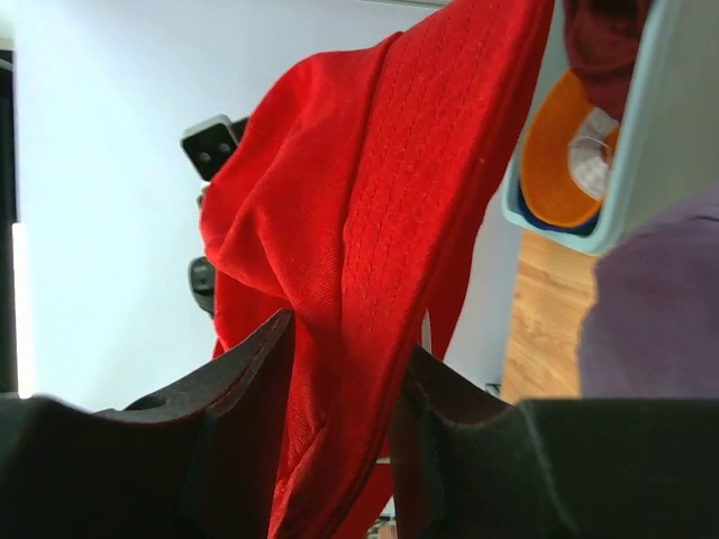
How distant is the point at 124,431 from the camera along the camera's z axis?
0.140ft

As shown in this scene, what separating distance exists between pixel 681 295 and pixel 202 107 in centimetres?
83.0

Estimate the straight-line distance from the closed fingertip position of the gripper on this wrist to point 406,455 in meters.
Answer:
0.07

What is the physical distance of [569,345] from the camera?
0.62 meters

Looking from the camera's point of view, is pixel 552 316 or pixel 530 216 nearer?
pixel 530 216

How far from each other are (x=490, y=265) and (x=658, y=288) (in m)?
0.75

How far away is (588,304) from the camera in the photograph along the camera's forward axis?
58.0 centimetres

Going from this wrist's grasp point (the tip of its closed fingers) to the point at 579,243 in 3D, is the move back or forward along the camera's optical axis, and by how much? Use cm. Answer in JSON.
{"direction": "forward", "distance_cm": 20.4}

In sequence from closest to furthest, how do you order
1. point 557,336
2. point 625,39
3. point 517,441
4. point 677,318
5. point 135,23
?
point 517,441, point 677,318, point 625,39, point 557,336, point 135,23

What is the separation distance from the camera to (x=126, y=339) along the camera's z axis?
864 millimetres

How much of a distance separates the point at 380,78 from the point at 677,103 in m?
0.27

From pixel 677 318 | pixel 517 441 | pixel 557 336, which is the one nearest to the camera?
pixel 517 441

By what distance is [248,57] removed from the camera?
0.79m

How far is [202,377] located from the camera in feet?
0.29

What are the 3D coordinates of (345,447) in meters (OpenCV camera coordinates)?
(-0.003, 0.044, 0.106)

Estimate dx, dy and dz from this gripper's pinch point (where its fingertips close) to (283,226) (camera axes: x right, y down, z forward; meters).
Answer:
(-0.018, -0.033, 0.001)

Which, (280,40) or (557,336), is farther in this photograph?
(280,40)

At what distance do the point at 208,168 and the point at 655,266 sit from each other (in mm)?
317

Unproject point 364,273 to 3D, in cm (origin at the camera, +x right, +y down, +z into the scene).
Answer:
(0.2, 0.2, 11.9)

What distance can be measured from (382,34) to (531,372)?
0.65 metres

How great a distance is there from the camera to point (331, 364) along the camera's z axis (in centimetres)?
12.6

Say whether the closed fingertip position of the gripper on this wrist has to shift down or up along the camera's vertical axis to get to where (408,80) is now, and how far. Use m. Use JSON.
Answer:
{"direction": "up", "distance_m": 0.074}

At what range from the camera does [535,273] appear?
29.17 inches

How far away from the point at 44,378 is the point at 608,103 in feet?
3.49

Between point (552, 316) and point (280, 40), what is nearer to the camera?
point (552, 316)

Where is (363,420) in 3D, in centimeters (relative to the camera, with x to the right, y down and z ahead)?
(0.2, 3.7, 10.4)

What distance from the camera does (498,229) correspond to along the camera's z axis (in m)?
0.85
